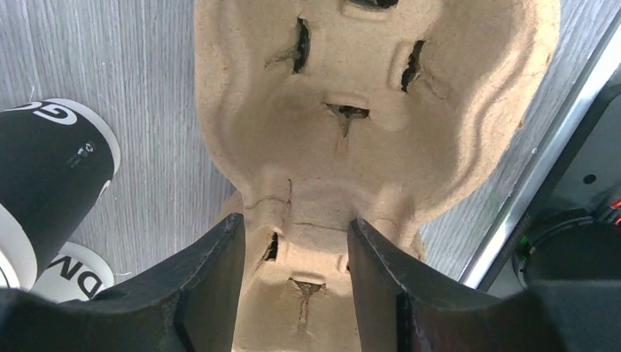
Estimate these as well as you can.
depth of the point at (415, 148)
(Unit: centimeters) Looks like 15.0 centimeters.
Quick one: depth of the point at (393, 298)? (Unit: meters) 0.079 meters or so.
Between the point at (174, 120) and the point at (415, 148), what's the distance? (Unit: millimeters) Just about 144 millimeters.
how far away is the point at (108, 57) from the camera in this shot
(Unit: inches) I'd estimate 8.2 inches.
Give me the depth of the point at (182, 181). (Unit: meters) I'd estimate 0.246 meters.
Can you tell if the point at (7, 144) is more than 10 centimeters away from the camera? yes
